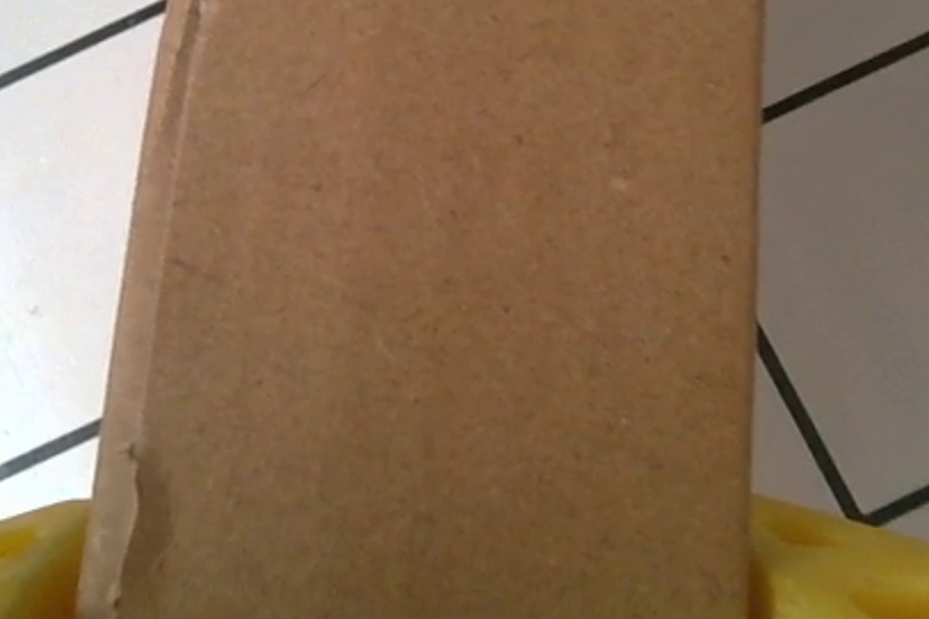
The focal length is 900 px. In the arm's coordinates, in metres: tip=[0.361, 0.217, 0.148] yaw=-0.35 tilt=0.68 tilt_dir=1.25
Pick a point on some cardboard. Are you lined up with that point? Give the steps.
Cardboard: pixel (430, 394)
Going straight down, the gripper lands at: (395, 541)
Gap right in the image ≈ 0.003 m
Gap up in the image ≈ 0.014 m
Image right, in the arm's axes = (cos(yaw), sin(yaw)) = (cos(-0.35), sin(-0.35)) = (0.939, -0.343)
Image up, in the arm's axes = (-sin(yaw), cos(yaw)) = (0.343, 0.939)
Move = gap right * image right + gap up * image up = 0.003 * (0.939, -0.343) + 0.014 * (0.343, 0.939) = (0.008, 0.012) m
Target = tip + move = (0.361, 0.217) + (0.008, 0.012) = (0.369, 0.229) m
Length of the move = sqrt(0.008^2 + 0.012^2) = 0.014 m
Lined up (within 0.02 m)? 0.014 < 0.02, so yes
